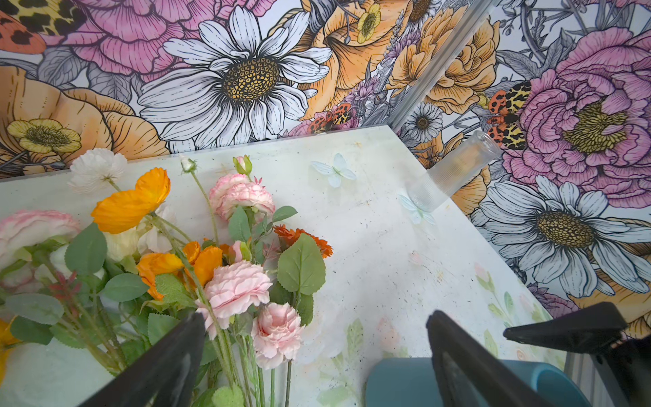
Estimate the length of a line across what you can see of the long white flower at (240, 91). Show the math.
Real span ≈ 24.1 cm
Edges: (202, 22), (266, 137)
Apparent span = √((266 − 202)² + (137 − 22)²) = 132 px
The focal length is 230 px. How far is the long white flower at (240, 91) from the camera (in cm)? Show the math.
Depth = focal length × real span / apparent span = 230 × 24.1 / 132 = 42.0 cm
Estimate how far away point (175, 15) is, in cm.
28.2
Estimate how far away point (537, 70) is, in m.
0.539
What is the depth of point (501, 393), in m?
0.060
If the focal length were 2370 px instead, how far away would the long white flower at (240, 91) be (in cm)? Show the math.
Depth = focal length × real span / apparent span = 2370 × 24.1 / 132 = 432.7 cm
